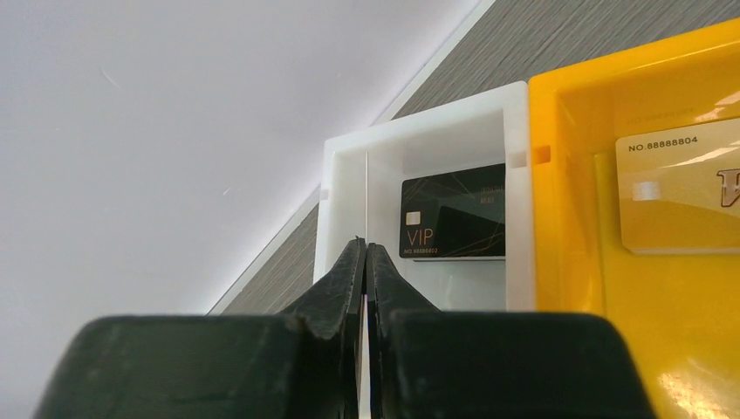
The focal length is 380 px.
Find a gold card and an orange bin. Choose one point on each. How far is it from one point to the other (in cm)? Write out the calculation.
Gold card: pixel (681, 188), depth: about 15.7 cm
Orange bin: pixel (567, 218), depth: about 14.6 cm
Offset across the image: about 5.5 cm
Depth offset = 15.7 - 14.6 = 1.1 cm
Total distance = sqrt(offset across the image^2 + depth offset^2) = sqrt(5.5^2 + 1.1^2) = 5.6 cm
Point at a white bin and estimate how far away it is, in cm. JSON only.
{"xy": [419, 135], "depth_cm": 19.3}
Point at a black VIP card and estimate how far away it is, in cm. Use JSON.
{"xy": [454, 214], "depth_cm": 22.8}
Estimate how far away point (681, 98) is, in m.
0.139
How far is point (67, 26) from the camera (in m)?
0.187
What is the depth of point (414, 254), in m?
0.242
